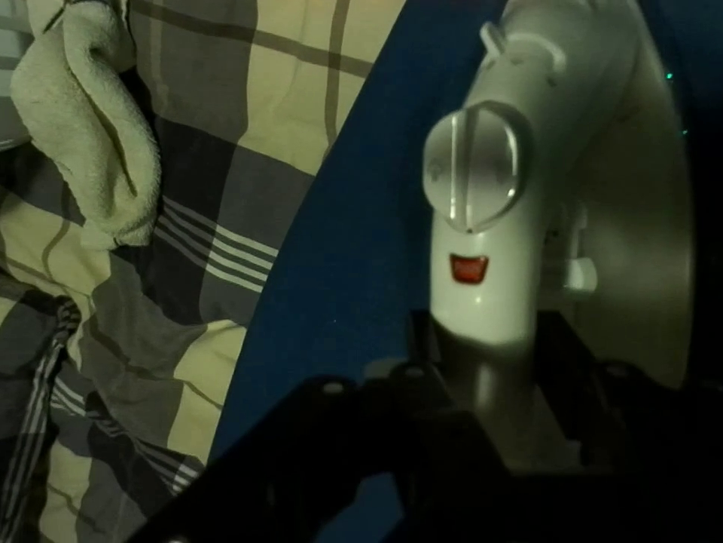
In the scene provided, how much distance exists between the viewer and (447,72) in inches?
10.70

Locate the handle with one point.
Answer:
[486,305]

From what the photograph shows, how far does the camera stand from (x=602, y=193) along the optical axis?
0.179 meters

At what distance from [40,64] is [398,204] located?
28.9 centimetres

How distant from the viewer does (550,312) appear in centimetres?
15.9

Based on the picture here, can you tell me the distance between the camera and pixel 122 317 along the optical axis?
0.484 metres

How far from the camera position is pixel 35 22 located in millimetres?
480

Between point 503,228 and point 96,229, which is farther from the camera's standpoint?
point 96,229

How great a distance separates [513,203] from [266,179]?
260 mm

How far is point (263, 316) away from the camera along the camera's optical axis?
354mm

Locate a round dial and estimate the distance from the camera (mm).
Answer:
(471, 167), 140 mm

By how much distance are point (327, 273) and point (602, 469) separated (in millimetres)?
238

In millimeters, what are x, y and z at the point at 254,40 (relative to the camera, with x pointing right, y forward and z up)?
(-67, 356, 147)

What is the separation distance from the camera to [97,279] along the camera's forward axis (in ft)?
1.675

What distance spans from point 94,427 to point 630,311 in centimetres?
53.5

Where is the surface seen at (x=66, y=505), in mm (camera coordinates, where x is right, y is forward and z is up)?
(-320, 616, -255)

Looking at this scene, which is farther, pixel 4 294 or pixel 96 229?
pixel 4 294

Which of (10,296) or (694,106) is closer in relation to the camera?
(694,106)

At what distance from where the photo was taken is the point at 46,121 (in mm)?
421

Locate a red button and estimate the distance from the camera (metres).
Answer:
[469, 269], 0.145 metres
